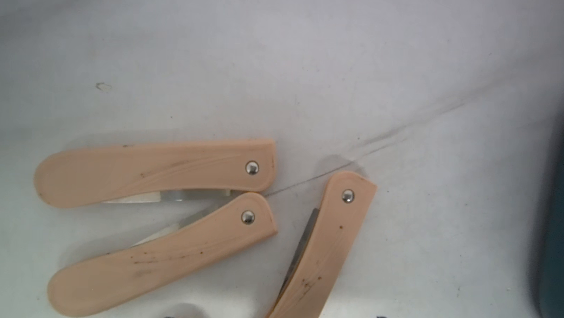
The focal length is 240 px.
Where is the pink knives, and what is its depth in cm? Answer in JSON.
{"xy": [157, 171], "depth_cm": 9.7}
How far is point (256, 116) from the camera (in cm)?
10.8
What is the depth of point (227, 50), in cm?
10.5
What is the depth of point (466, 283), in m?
0.120
